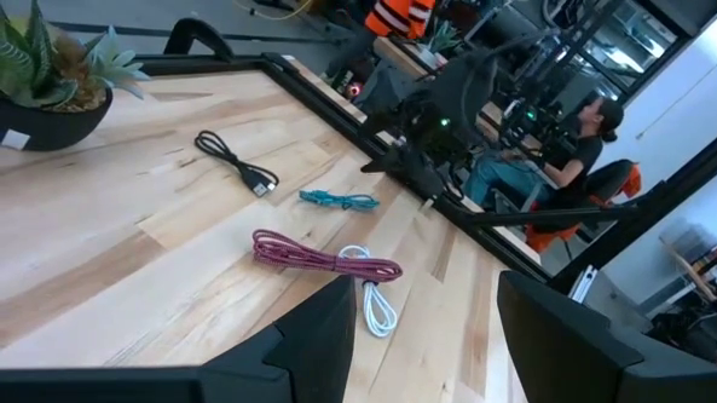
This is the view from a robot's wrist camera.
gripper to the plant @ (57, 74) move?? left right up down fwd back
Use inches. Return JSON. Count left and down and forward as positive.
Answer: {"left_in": 10.3, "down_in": -2.4, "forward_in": 8.5}
